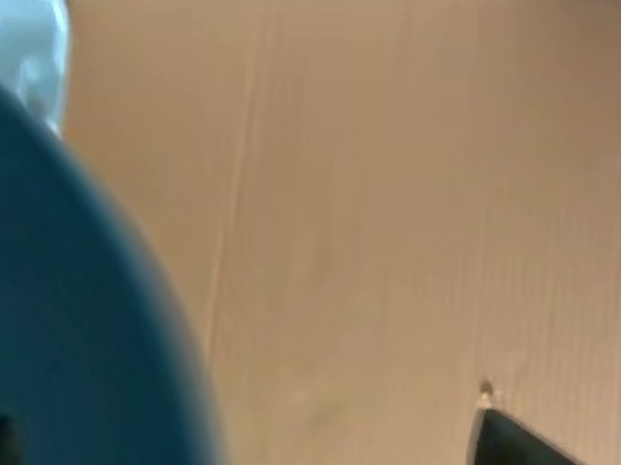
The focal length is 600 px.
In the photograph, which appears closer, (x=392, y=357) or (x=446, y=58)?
(x=392, y=357)

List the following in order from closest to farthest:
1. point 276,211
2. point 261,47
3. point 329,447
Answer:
1. point 329,447
2. point 276,211
3. point 261,47

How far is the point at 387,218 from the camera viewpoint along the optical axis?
44.1 cm

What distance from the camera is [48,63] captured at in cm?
33.6

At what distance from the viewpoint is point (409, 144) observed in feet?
1.477

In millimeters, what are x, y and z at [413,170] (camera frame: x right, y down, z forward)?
(73, -45, 446)

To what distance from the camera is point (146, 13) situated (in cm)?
50.3

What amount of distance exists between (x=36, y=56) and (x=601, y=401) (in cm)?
40.7

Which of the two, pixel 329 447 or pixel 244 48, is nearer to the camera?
pixel 329 447

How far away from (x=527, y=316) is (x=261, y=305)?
182 millimetres

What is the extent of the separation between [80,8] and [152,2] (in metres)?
0.068

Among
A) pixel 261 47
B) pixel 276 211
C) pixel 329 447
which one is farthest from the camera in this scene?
pixel 261 47

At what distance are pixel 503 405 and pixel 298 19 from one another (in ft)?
1.067

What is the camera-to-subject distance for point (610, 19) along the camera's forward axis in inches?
17.64

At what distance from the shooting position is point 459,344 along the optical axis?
41.8 cm

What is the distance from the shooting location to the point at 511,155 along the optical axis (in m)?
0.438

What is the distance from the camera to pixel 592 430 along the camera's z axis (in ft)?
1.304

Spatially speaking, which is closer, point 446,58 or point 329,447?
point 329,447

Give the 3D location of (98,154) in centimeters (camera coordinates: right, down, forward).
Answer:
(-17.5, -6.5, 48.1)

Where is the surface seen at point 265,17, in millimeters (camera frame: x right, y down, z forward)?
(-38, -175, 488)

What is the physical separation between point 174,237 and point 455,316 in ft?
0.703

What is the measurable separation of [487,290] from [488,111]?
0.425 feet

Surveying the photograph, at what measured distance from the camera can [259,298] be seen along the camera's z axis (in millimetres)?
442
